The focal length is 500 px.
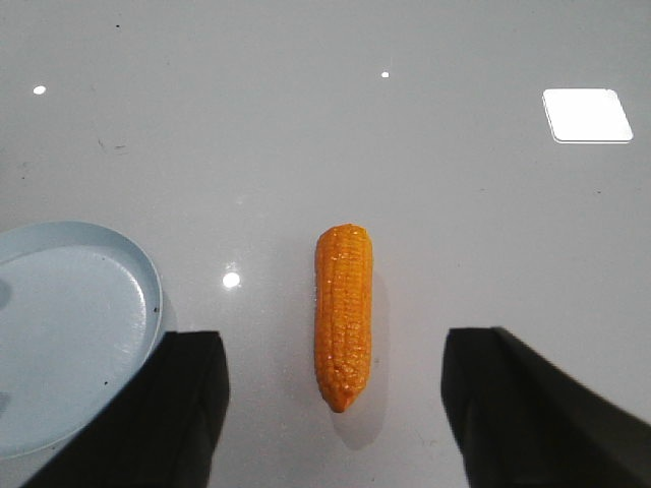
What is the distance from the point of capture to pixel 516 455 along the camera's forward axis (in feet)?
0.259

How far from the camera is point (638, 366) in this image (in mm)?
349

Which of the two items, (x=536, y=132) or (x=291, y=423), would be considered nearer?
(x=291, y=423)

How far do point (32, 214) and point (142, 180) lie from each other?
0.329 ft

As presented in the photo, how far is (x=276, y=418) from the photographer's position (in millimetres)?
340

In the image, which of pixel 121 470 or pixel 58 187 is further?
pixel 58 187

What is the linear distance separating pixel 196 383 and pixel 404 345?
28.9 centimetres

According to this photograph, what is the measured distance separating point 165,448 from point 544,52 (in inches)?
23.56

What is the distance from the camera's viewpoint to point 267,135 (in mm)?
503

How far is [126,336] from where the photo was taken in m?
0.380

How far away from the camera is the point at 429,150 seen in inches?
18.84

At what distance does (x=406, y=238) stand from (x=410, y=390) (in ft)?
0.422

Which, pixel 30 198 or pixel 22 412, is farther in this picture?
pixel 30 198

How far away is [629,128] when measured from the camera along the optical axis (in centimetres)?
48.3

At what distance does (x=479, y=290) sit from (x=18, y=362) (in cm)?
34.9

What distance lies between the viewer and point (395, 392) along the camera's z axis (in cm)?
34.6

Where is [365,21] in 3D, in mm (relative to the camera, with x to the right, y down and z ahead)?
(53, -255, 610)

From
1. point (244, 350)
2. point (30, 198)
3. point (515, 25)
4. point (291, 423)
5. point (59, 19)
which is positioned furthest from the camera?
point (59, 19)

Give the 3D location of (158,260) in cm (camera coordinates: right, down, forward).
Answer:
(-13.7, 2.4, 42.1)

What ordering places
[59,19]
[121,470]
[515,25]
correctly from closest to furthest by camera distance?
[121,470]
[515,25]
[59,19]

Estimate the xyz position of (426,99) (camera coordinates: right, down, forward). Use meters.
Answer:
(0.109, -0.139, 0.523)

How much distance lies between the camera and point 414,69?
552 mm

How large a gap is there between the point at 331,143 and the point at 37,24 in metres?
0.436
